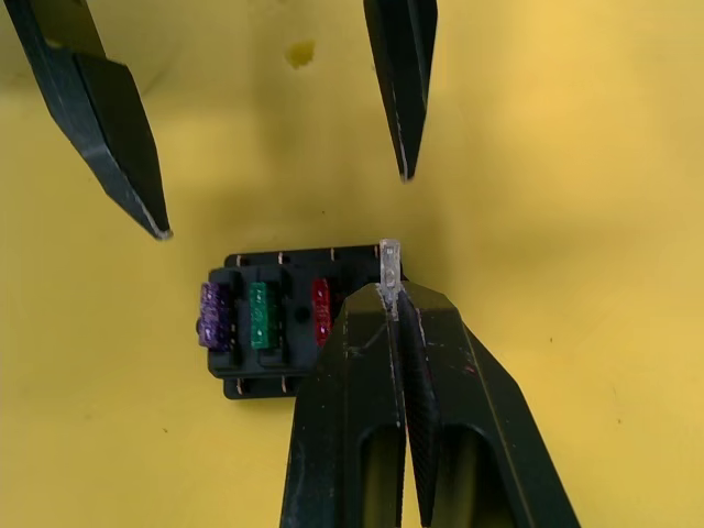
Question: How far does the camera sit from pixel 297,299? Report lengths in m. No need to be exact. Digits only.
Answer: 0.13

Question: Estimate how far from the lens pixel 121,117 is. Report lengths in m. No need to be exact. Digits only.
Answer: 0.11

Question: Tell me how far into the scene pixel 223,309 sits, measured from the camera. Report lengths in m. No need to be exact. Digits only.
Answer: 0.13

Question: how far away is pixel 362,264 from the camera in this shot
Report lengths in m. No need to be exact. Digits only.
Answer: 0.14

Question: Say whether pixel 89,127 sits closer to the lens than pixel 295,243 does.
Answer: Yes.

